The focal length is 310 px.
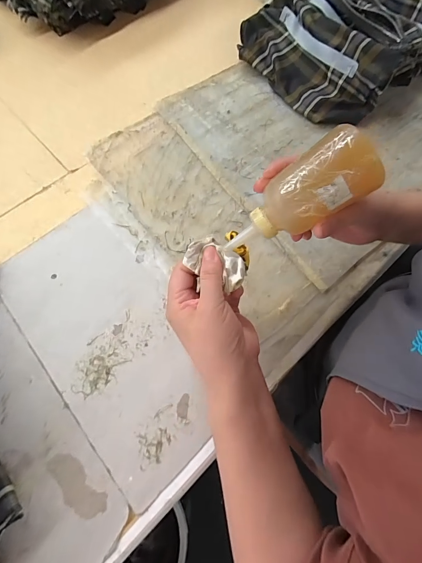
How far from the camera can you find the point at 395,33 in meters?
0.452

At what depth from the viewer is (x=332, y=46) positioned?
0.462 m

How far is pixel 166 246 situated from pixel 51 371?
202 millimetres

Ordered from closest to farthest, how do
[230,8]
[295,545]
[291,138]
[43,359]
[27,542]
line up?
[295,545]
[27,542]
[43,359]
[291,138]
[230,8]

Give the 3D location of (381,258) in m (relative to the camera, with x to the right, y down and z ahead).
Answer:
(0.240, -0.034, 0.404)

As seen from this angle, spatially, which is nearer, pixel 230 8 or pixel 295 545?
pixel 295 545

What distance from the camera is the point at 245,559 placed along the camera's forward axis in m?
0.279

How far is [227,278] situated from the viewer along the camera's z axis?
0.288 m

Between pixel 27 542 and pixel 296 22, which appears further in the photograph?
pixel 296 22

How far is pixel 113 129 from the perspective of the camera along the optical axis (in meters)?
0.560

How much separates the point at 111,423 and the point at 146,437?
4.4 centimetres

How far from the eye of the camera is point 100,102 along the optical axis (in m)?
0.591

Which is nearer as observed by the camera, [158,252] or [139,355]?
[139,355]

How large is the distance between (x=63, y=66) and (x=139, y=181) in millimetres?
356

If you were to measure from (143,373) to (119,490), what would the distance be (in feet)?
0.362

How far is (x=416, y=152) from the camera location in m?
0.452

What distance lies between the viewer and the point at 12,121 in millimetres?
583

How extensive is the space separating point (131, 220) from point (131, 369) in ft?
0.691

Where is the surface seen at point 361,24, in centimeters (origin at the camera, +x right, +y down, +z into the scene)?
(27.6, -47.2, 47.8)

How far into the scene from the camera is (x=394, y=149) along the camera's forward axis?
1.499ft

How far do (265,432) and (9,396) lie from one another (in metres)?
0.304

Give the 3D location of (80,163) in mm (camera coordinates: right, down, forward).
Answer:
(-212, -204, 533)

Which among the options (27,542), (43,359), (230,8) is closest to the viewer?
(27,542)
